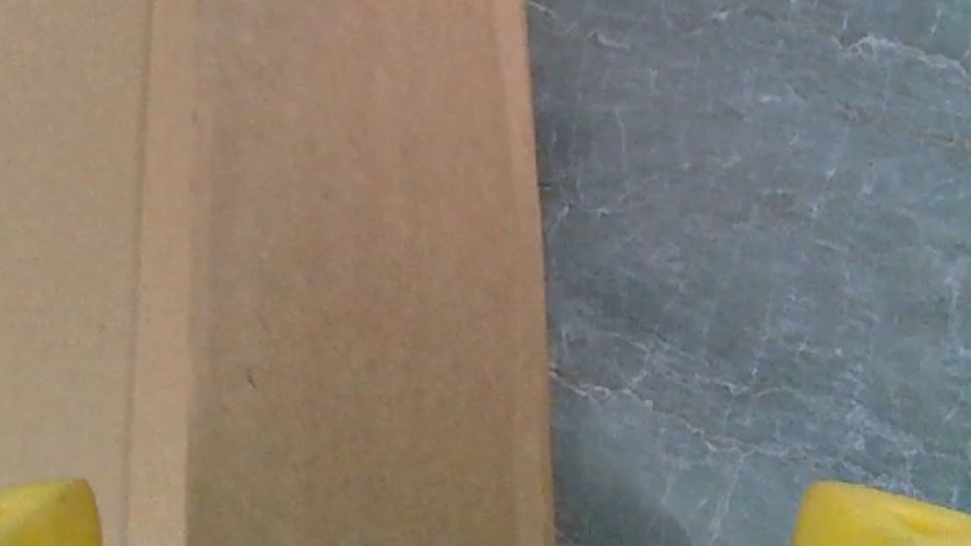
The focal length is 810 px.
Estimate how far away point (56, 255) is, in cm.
30.2
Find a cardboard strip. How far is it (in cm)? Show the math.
Pixel: (358, 247)
Edge pixels: (196, 239), (540, 222)
Size in the image = √((540 − 196)² + (239 − 222)²) = 344 px
Physical size ≈ 4.4 cm
Depth = focal length × physical size / size in the image = 810 × 4.4 / 344 = 10.4 cm
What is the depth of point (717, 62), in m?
0.294
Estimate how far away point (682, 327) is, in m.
0.263
